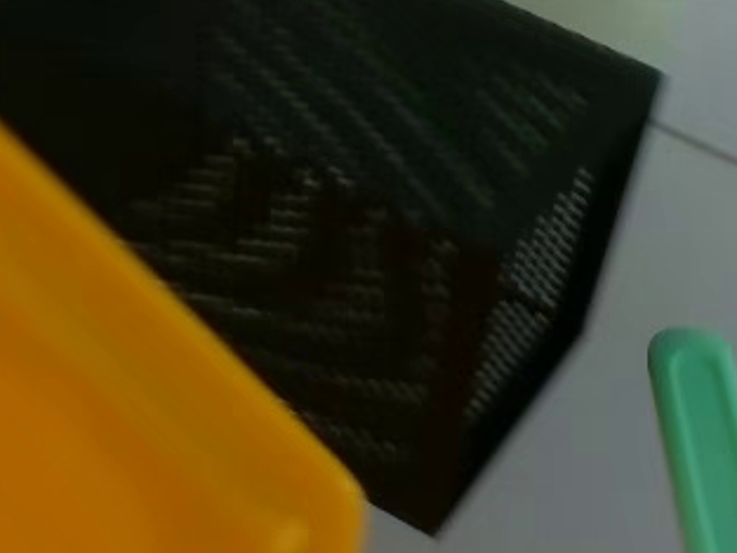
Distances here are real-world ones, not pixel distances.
Calculate the distance from the spot at (361, 332) to the spot at (27, 448). Roughly is fine.
80 millimetres.

please estimate depth for the spot at (27, 448)
Roughly is fine.
174 millimetres.

Quick sanity check: the spot at (198, 128) more than 100 millimetres out from the camera? Answer yes or no.
Yes.

